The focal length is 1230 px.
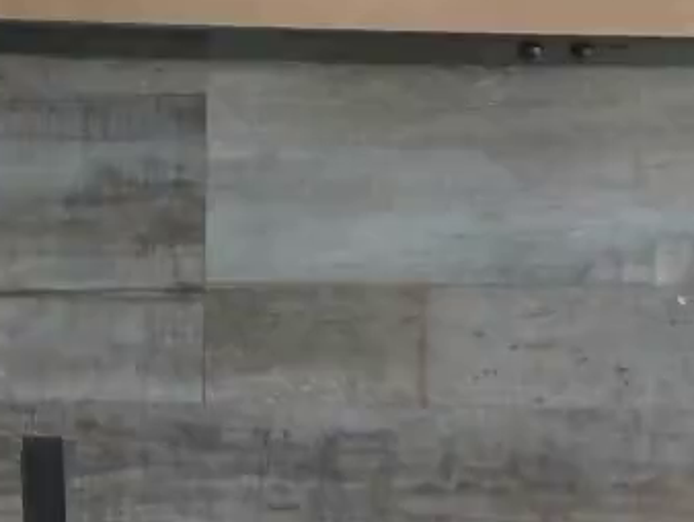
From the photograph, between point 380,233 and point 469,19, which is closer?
point 469,19

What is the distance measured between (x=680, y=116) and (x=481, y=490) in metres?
0.183

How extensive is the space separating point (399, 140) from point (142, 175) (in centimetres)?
11.4

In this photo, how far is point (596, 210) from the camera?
0.544 meters

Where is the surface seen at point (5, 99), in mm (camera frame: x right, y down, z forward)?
(-151, -71, 542)

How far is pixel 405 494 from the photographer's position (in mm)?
541

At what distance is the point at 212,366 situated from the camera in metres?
0.540

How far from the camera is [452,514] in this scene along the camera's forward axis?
54.1 centimetres

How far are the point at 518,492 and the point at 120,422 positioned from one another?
0.177 metres

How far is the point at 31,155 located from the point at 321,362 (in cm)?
15.7

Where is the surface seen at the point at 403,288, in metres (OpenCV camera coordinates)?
(0.025, 0.012, 0.542)

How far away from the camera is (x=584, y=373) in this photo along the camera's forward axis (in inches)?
21.35

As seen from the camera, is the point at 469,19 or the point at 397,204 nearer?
the point at 469,19

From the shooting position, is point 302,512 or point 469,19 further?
point 302,512

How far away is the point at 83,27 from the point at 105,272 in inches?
4.20

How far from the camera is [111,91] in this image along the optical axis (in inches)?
21.37

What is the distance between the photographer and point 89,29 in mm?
539

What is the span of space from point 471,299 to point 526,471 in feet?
0.258

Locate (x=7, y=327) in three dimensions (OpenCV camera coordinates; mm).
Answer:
(-150, 29, 540)

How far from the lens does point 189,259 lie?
541 millimetres

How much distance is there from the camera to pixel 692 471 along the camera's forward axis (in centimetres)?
54.2
